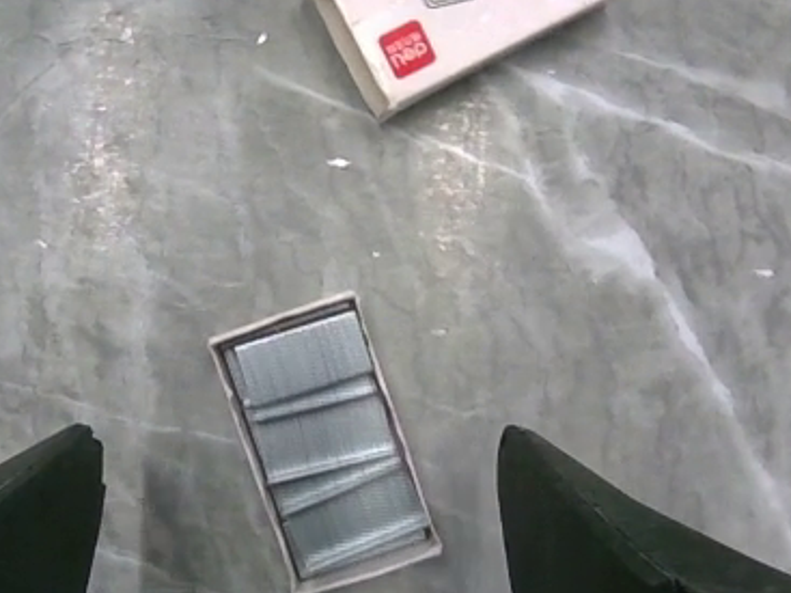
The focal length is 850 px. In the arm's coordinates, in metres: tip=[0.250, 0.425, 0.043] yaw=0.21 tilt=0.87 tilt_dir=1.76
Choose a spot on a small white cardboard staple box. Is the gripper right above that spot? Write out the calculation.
Small white cardboard staple box: at (380, 566)
Where the gripper would land: (300, 435)
Gap right in the image ~ 0.017 m
Gap up in the image ~ -0.027 m
Image right, in the arm's axes = (cos(yaw), sin(yaw)) = (cos(0.21), sin(0.21)) = (0.978, 0.208)
Image up, in the arm's axes = (-sin(yaw), cos(yaw)) = (-0.208, 0.978)
Move = gap right * image right + gap up * image up = 0.017 * (0.978, 0.208) + (-0.027) * (-0.208, 0.978) = (0.022, -0.023) m
New position = tip + move = (0.250, 0.425) + (0.022, -0.023) = (0.272, 0.402) m
Distance to move = sqrt(0.022**2 + (-0.023)**2) = 0.032 m
Lined up (within 0.02 m)? 0.032 >= 0.02, so no
